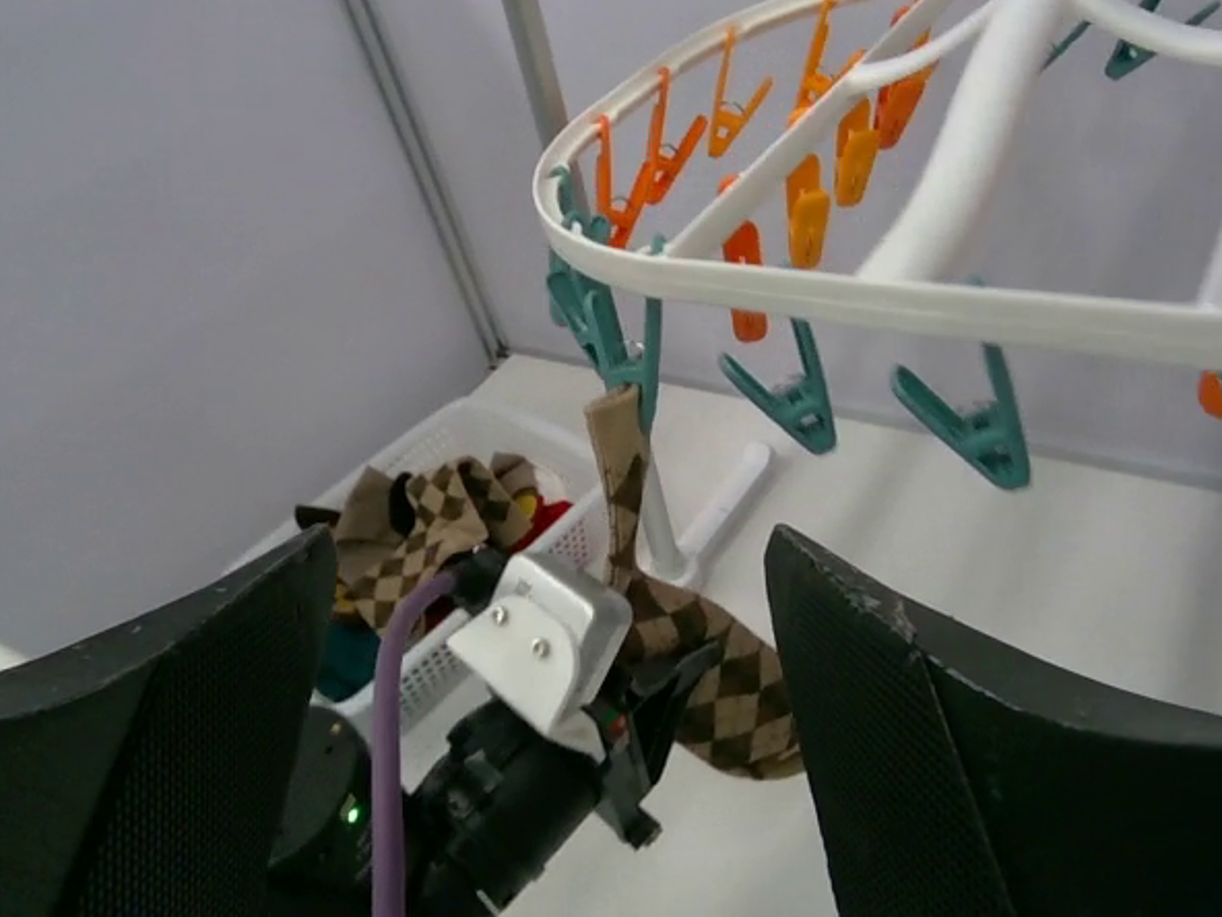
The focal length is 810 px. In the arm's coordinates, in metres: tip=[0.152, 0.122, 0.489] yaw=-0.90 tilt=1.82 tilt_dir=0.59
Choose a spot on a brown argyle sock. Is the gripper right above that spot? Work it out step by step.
Brown argyle sock: at (721, 715)
Going straight down, the gripper lands: below the image
Offset right in the image ≈ 0.013 m
Offset up in the image ≈ 0.148 m
Image right, in the arm's axes = (cos(yaw), sin(yaw)) = (cos(-0.90), sin(-0.90)) = (0.622, -0.783)
Image up, in the arm's axes = (-sin(yaw), cos(yaw)) = (0.783, 0.622)
Move = offset right × image right + offset up × image up = 0.013 × (0.622, -0.783) + 0.148 × (0.783, 0.622) = (0.124, 0.082) m
Goal = tip + move = (0.152, 0.122) + (0.124, 0.082) = (0.276, 0.204) m
Distance to move = √(0.124² + 0.082²) = 0.149 m
Lined up (within 0.02 m)? 0.149 ≥ 0.02, so no
